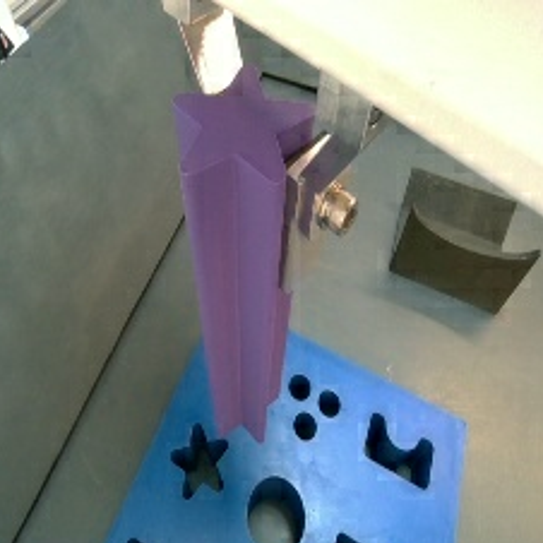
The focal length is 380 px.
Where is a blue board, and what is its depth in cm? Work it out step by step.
Position in the image: (368, 472)
Edge pixels: (138, 474), (460, 474)
Apparent span = 460 − 138 = 322 px
Physical span ≈ 25.1 cm
Distance from the camera = focal length × physical span / apparent span = 380 × 25.1 / 322 = 29.6 cm
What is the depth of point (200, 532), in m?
0.28
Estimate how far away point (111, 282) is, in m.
0.40
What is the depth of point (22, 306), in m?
0.34
